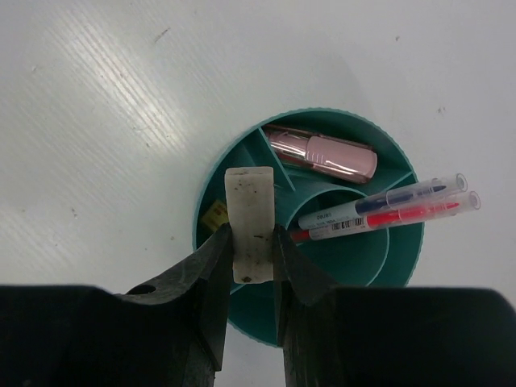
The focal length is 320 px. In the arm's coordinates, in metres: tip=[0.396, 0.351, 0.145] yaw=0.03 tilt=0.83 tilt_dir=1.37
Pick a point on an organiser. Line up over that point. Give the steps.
Organiser: pixel (376, 258)
Spot straight below the gripper: (252, 231)
Offset right in the picture ≈ 0.073 m
Offset up in the picture ≈ -0.021 m
Picture right, in the arm's axes = (cos(yaw), sin(yaw)) = (cos(0.03), sin(0.03)) = (1.000, 0.030)
Picture up, in the arm's axes = (-sin(yaw), cos(yaw)) = (-0.030, 1.000)
Move = offset right × picture right + offset up × picture up = 0.073 × (1.000, 0.030) + (-0.021) × (-0.030, 1.000) = (0.074, -0.019) m
Goal = tip + move = (0.396, 0.351) + (0.074, -0.019) = (0.470, 0.332) m
Distance to move = √(0.074² + (-0.019)²) = 0.076 m
Lined up already (within 0.02 m)? 0.076 ≥ 0.02, so no
